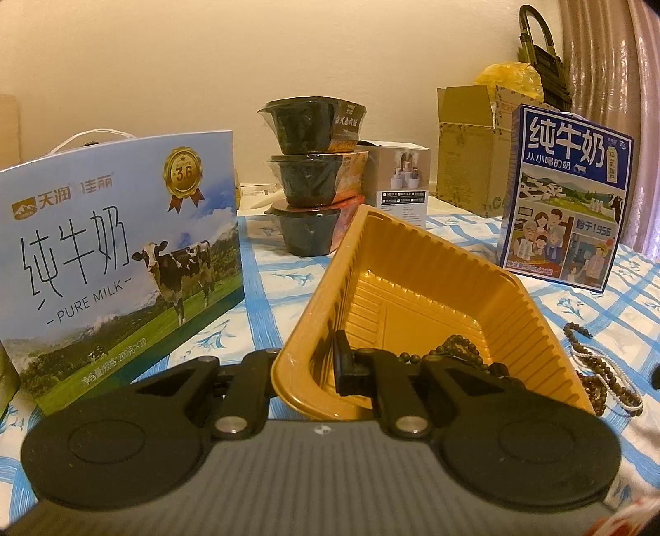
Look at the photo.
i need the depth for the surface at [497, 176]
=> Its depth is about 74.4 centimeters.
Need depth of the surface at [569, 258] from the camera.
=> The depth is 38.2 centimeters.
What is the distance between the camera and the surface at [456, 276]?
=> Somewhere near 31.9 centimeters.
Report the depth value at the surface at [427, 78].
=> It's about 109.3 centimeters away.
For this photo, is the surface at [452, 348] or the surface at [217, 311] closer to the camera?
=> I'd say the surface at [452, 348].
